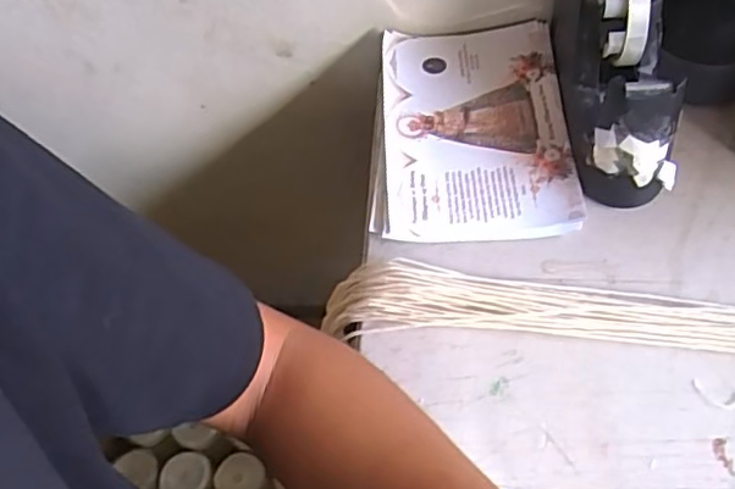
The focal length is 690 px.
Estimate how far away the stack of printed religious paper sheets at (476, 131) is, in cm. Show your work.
Opposite edges: (479, 30), (479, 242)
True size ≈ 16.4 cm
Apparent size = 242 - 30 = 212 px
Depth = focal length · true size / apparent size = 690 · 16.4 / 212 = 53.4 cm
